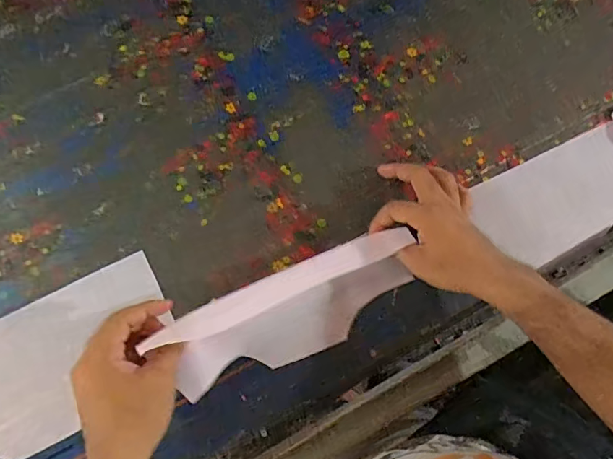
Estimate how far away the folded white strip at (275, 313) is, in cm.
48.4
